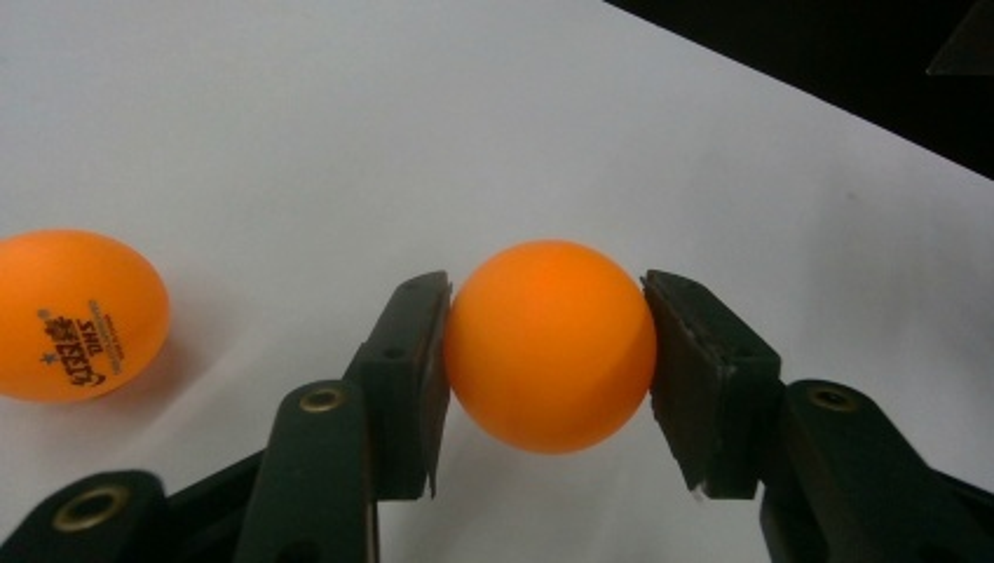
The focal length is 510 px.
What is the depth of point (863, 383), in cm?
18.2
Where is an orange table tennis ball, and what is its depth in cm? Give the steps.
Position in the image: (85, 299)
Endpoints: (84, 233), (84, 397)
Size in pixels = 397 − 233 = 164 px
Real size ≈ 3.7 cm
Depth = focal length × real size / size in pixels = 510 × 3.7 / 164 = 11.5 cm
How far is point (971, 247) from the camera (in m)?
0.243
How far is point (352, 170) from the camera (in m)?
0.195
